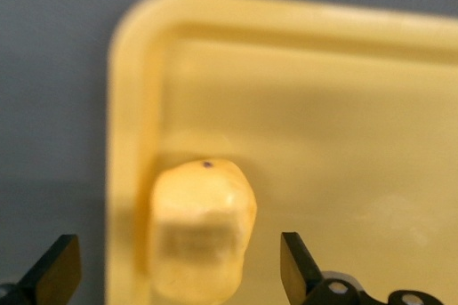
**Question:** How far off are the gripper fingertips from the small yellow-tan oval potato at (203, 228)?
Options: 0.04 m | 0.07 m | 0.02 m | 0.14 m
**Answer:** 0.02 m

